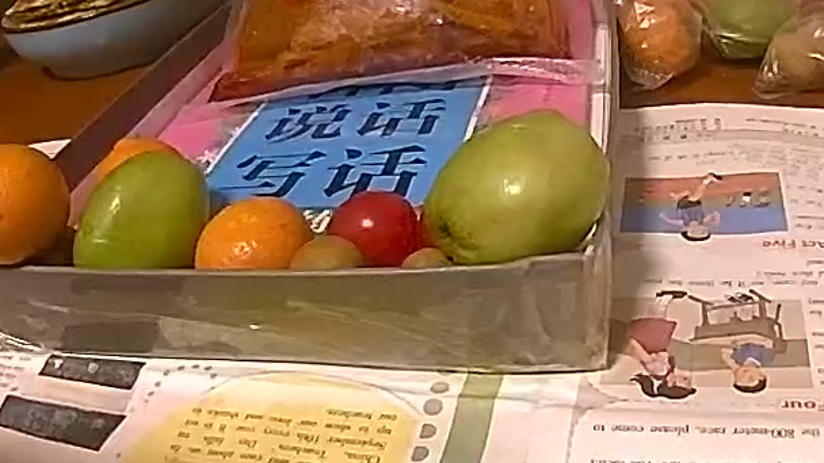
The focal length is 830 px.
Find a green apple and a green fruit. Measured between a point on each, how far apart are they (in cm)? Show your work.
Green apple: at (518, 186), depth ≈ 20.8 cm
Green fruit: at (140, 209), depth ≈ 24.7 cm
Offset across the image ≈ 11.7 cm
Depth offset = 24.7 - 20.8 = 3.9 cm
Straight-line distance = √(offset across the image² + depth offset²) = √(11.7² + 3.9²) = 12.3 cm
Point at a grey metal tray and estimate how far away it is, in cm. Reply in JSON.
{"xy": [285, 320], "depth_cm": 23.8}
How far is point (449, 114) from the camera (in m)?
0.37
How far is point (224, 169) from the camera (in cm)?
35.1
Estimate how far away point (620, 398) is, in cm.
22.7
